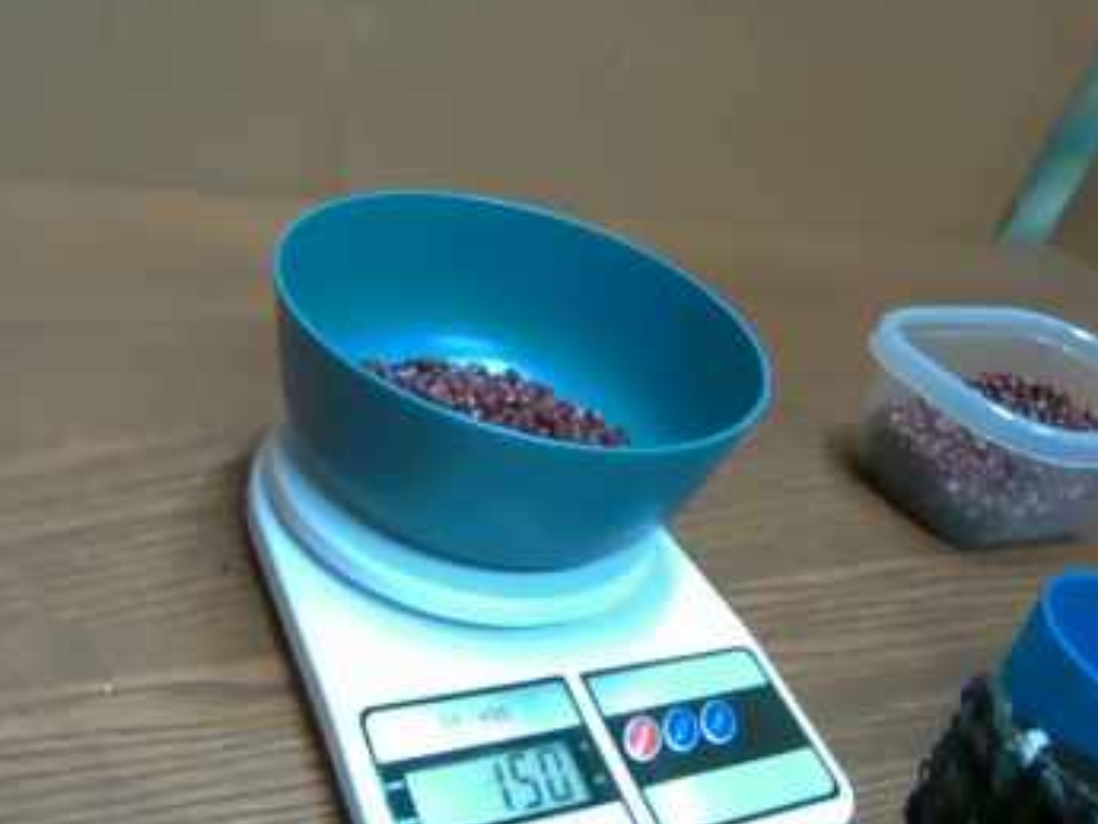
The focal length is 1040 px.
The blue bowl at (x=421, y=272) has a width of 13.5 cm.
The camera depth at the blue bowl at (x=421, y=272) is 41.1 cm.
Seen from the camera, the scale lies at a depth of 29.7 cm.
